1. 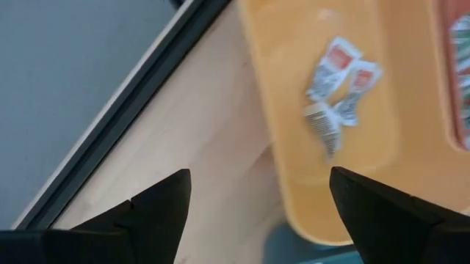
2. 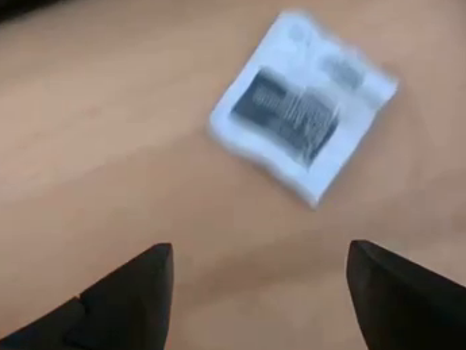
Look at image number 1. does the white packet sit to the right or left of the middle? Right
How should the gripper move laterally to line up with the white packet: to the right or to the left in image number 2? Right
